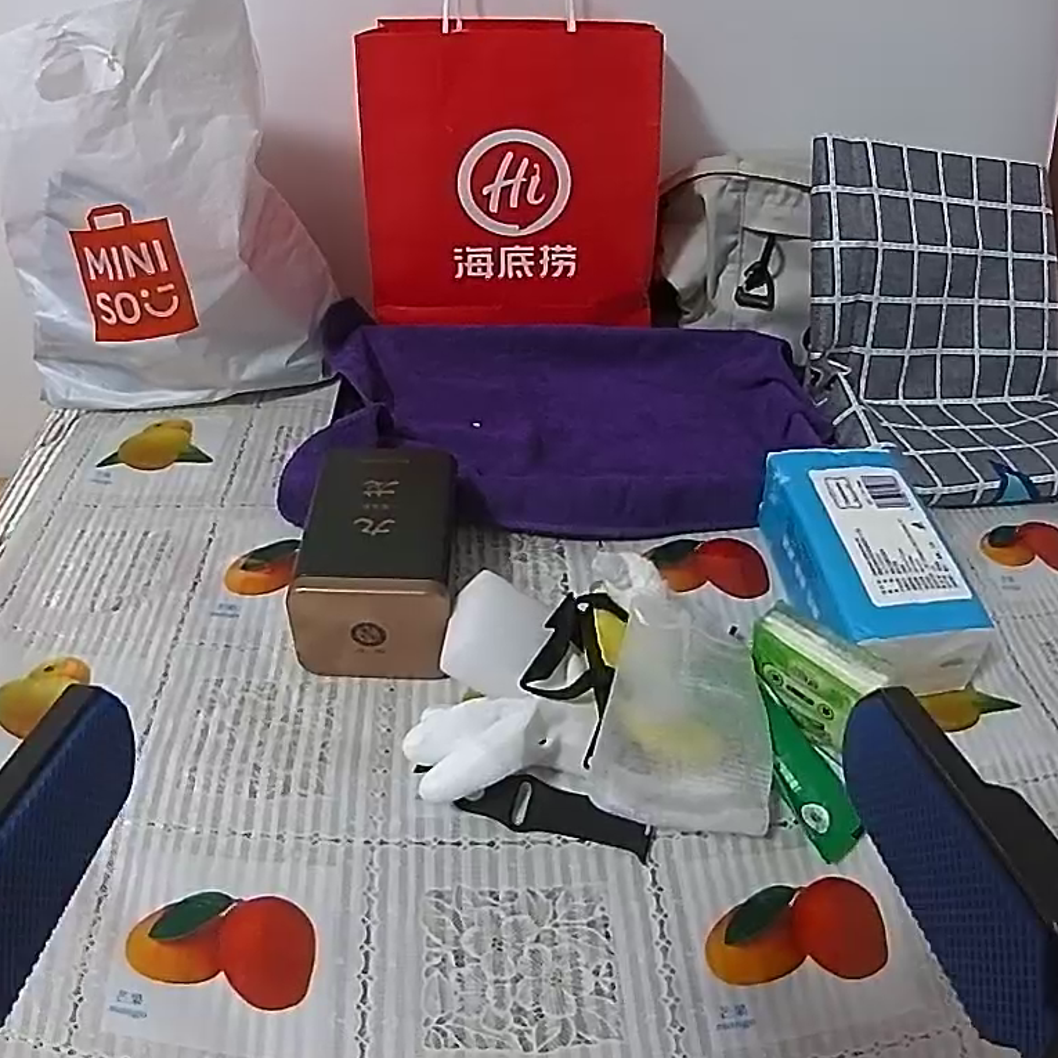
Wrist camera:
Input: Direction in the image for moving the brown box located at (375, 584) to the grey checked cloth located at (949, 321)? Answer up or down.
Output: up
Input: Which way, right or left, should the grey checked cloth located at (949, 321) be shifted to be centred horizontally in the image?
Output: left
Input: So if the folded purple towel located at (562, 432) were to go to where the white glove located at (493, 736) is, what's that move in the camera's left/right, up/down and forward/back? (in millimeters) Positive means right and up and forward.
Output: -51, -138, -261
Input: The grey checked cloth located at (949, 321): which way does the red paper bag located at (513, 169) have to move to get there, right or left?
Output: right
